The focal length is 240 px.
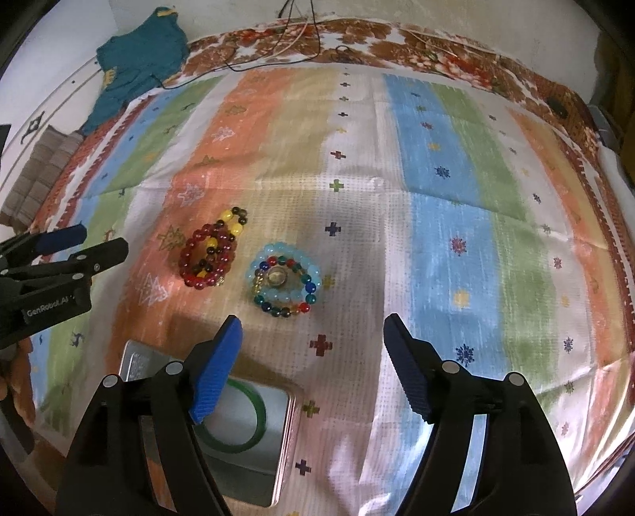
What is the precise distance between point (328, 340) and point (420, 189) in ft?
0.665

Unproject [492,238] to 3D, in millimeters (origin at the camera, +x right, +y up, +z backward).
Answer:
(211, 25, -236)

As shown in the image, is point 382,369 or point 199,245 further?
point 199,245

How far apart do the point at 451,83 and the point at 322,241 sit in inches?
22.08

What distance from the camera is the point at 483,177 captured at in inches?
11.03

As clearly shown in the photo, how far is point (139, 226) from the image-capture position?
0.267 metres

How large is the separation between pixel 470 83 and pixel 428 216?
1.799 feet

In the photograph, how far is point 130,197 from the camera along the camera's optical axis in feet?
0.948

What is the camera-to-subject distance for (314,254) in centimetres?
24.1

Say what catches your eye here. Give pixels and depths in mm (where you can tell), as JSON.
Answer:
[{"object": "metal tin", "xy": [274, 449]}, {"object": "green bangle", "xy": [254, 421]}, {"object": "striped cloth", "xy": [437, 199], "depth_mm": 254}]

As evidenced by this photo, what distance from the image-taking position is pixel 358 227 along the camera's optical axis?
248 millimetres

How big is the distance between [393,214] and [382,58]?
0.532 meters

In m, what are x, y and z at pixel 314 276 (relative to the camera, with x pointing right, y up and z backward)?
(-0.002, -0.016, -0.229)

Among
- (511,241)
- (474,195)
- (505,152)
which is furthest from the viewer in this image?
(505,152)

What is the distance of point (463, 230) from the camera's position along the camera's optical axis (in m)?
0.241

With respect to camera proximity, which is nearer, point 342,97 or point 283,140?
point 283,140

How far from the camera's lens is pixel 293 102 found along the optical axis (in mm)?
364

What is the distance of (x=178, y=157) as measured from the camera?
1.057ft
